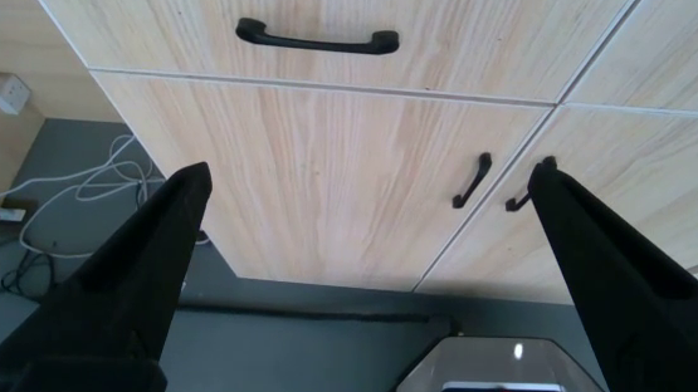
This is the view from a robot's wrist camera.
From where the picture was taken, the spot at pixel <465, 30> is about 326mm away.
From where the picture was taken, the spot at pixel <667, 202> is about 562mm away.
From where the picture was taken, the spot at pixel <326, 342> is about 1015mm away.
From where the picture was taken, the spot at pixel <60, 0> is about 322mm away.
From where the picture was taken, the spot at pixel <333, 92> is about 400mm away.
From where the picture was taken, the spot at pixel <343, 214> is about 646mm away.
